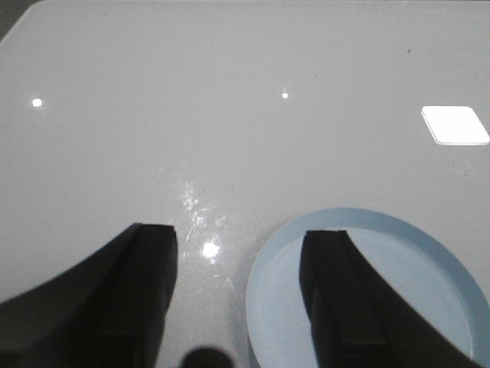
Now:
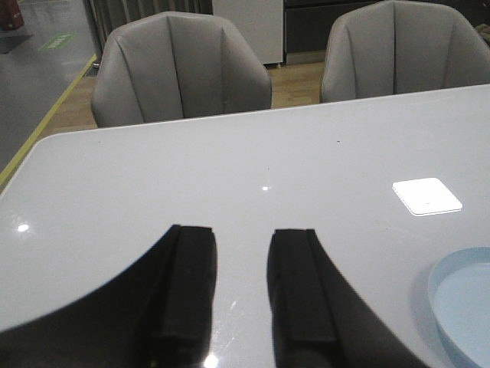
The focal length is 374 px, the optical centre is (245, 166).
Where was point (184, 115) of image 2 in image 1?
out of view
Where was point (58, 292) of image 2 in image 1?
[39, 196]
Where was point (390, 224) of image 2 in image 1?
[470, 168]
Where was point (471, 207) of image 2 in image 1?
out of view
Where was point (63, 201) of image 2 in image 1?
[55, 80]
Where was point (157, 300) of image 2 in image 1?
on the gripper
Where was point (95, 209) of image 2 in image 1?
[93, 97]
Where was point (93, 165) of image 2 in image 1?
[95, 39]
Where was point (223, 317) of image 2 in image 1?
[242, 261]
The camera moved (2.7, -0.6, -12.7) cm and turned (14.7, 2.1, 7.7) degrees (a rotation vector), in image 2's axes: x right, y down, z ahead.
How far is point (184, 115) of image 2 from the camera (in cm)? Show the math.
In image 1: out of view, so can't triangulate
Depth by eye ≈ 113.5 cm
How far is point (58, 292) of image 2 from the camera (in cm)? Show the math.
In image 1: (39, 196)
Lens distortion: small
With the camera's turn undone = (39, 196) rotated by (-14.7, -2.1, -7.7) degrees = (19, 330)
Disparity in x = 19 − 58 = -39 px
Pixels from centre = 19 − 245 = -226 px
Depth = (focal length × move right − pixels from centre × move ahead) / disparity = (374 × 2.7 − (-226) × (-12.7)) / (-39) = (1009.8 − 2870.2) / (-39) = -1860.4 / (-39) = 47.7 cm
